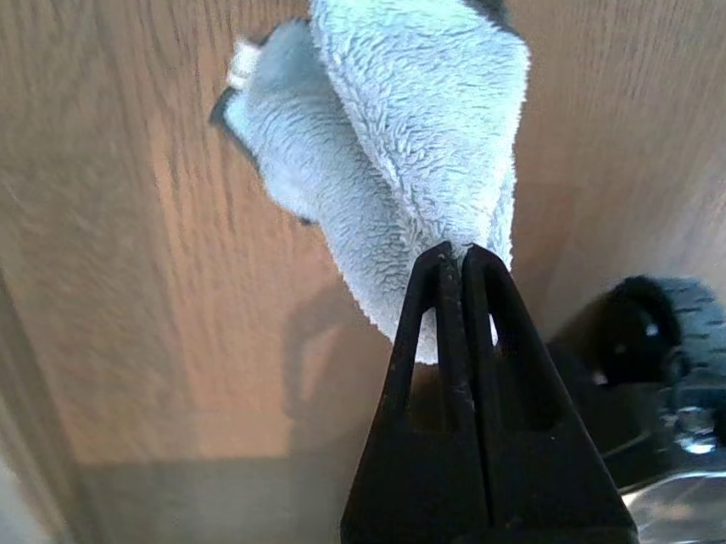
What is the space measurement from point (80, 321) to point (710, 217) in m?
0.596

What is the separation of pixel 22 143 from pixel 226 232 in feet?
0.503

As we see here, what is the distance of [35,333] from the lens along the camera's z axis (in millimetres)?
526

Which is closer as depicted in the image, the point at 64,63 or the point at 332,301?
the point at 64,63

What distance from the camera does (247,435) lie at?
0.638 meters

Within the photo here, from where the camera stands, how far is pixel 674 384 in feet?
1.304

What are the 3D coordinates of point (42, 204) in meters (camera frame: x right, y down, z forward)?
(-0.246, -0.052, 0.448)

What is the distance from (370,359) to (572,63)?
1.119 feet

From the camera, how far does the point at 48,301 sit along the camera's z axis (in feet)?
1.659

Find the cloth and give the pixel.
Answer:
[410,140]

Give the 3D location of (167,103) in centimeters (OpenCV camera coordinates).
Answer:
(-13.8, -11.9, 40.8)

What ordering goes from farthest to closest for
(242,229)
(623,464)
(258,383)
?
(258,383)
(242,229)
(623,464)

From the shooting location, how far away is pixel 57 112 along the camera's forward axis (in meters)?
0.405

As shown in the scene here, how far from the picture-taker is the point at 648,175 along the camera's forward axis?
0.470 metres

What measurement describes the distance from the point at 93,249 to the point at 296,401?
0.839ft

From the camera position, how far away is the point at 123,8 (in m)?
0.368

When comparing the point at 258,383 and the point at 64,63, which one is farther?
the point at 258,383

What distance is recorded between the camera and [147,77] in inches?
15.60
